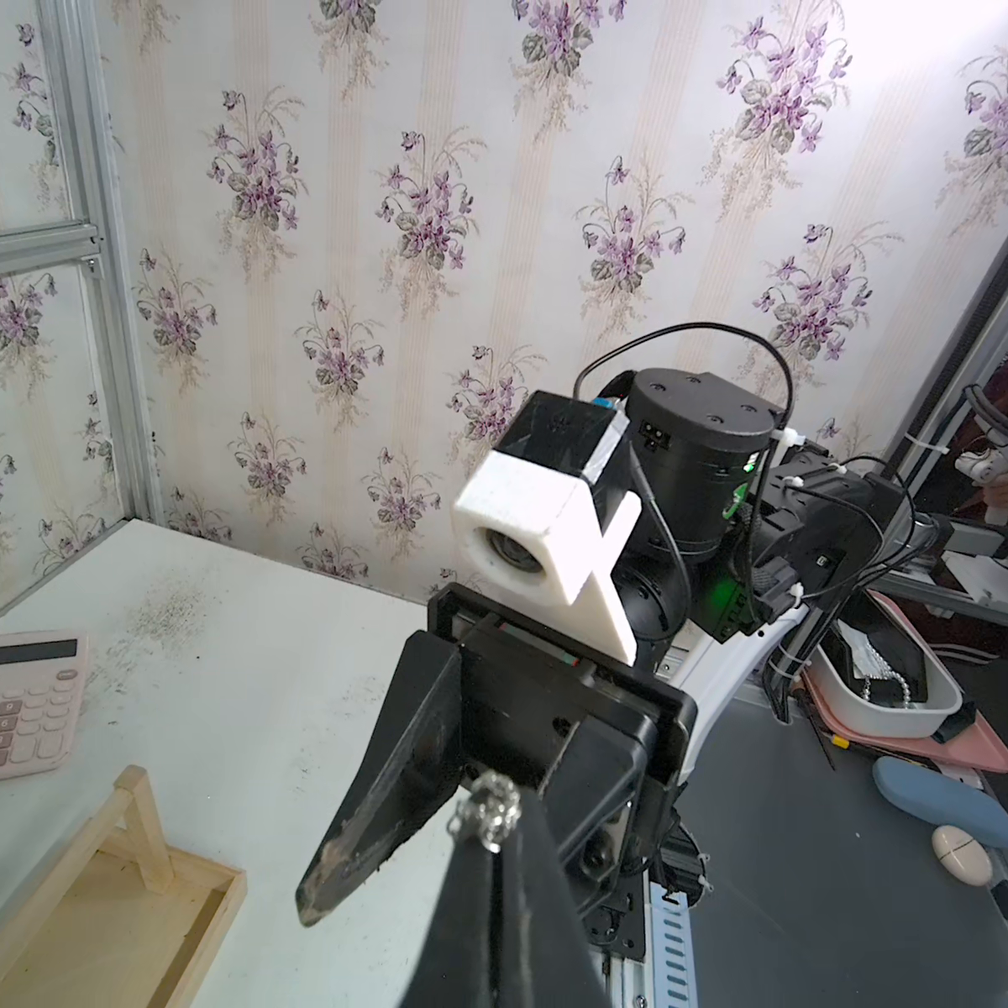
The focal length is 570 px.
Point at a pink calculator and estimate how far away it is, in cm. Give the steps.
Location: (20, 677)
Edge pixels: (2, 635), (14, 775)
Span in pixels = sqrt((14 - 2)^2 + (775 - 635)^2) = 141 px
True span: about 15.1 cm
Distance from the camera = focal length * true span / span in pixels = 570 * 15.1 / 141 = 61.0 cm
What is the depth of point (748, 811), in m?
0.68
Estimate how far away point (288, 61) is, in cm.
61.8
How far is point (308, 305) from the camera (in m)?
0.74
